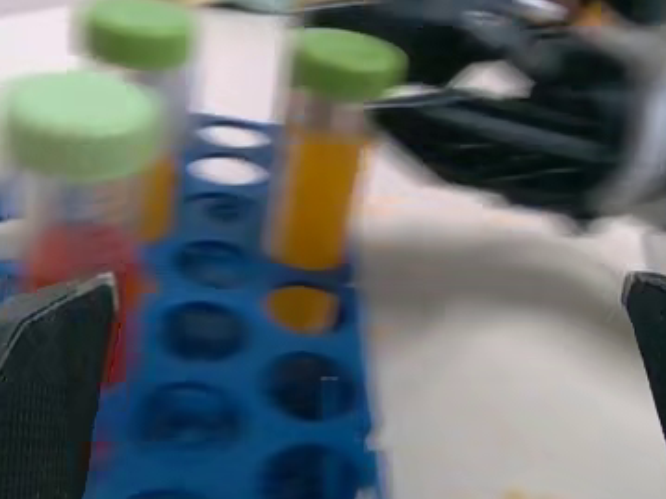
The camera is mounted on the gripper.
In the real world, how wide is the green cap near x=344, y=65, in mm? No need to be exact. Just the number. 34
